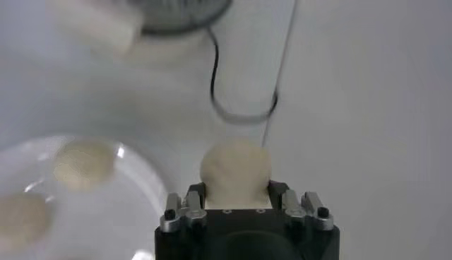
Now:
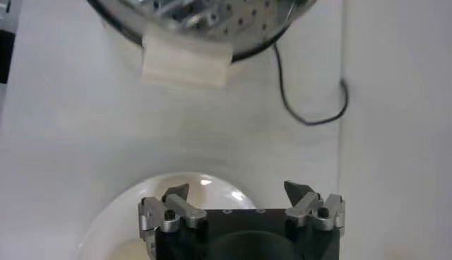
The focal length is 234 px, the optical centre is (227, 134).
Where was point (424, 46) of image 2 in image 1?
[353, 78]
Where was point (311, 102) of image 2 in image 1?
[242, 101]
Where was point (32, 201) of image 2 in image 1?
out of view
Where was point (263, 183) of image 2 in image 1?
[180, 164]
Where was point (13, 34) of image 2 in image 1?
out of view
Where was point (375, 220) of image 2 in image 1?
hidden
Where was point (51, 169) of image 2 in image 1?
out of view
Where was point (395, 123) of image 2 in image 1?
[316, 137]
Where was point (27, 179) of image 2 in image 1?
out of view
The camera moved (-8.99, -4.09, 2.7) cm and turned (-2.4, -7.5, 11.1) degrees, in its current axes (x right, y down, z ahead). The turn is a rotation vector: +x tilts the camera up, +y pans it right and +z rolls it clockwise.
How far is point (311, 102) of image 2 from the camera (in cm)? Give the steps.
Same point in image 1: (242, 101)
Lens distortion: small
With the camera's turn undone = (242, 101) rotated by (2.4, 7.5, -11.1) degrees = (265, 85)
Shift in x = 265 - 311 = -46 px
Pixels from centre = 265 - 227 = 38 px
Depth = (focal length * move right - pixels from centre * move ahead) / shift = (234 * (-8.99) - 38 * 2.7) / (-46) = (-2103.66 - 102.6) / (-46) = -2206.26 / (-46) = 48.0 cm
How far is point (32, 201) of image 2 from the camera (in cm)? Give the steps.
Same point in image 1: out of view, so can't triangulate
Depth ~ 34.3 cm
